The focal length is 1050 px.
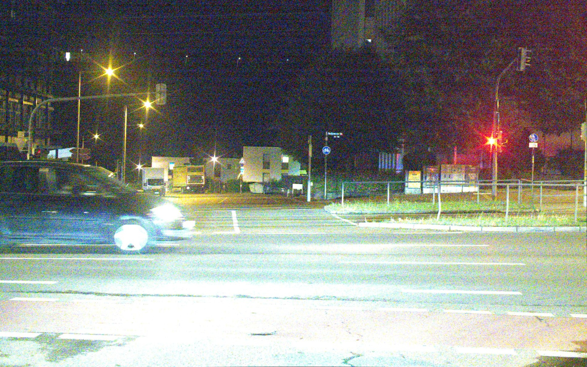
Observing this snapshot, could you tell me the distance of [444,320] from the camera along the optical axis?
1101 cm

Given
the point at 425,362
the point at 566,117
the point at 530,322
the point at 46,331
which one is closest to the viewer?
the point at 425,362

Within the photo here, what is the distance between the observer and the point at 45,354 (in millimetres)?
8732

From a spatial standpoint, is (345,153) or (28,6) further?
(28,6)

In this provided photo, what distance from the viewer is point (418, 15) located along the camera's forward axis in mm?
54479

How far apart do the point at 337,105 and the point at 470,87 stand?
7.75m

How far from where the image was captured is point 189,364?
27.5 ft

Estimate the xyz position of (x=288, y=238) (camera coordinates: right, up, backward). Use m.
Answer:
(-0.06, -1.24, -22.09)

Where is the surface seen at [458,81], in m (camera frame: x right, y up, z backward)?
(8.30, 4.87, -52.11)

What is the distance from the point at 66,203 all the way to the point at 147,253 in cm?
165

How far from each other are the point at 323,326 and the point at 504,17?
4773 cm

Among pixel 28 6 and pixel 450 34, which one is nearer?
pixel 450 34

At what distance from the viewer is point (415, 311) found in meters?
11.8

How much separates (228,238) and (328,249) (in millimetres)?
3599

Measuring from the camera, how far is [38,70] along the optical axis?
235ft

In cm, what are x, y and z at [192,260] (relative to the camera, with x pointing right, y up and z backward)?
(-164, -133, -1732)

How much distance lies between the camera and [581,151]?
199 feet

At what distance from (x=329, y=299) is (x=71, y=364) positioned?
16.2 ft

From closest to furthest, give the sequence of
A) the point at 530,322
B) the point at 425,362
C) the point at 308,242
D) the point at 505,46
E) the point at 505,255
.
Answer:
the point at 425,362 → the point at 530,322 → the point at 505,255 → the point at 308,242 → the point at 505,46

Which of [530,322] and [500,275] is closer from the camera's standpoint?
[530,322]

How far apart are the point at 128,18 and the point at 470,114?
88.4 ft

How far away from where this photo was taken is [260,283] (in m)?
14.2

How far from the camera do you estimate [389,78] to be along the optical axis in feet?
195
